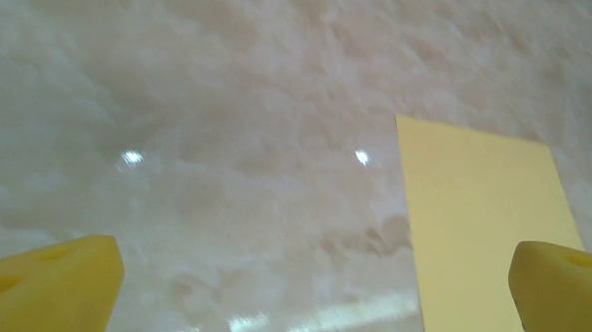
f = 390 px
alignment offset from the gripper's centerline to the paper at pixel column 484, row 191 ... Right by 5.9 inches; down by 5.6 inches
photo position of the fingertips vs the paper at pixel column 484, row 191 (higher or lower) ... Lower
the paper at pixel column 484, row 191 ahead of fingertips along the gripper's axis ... 8.4 inches
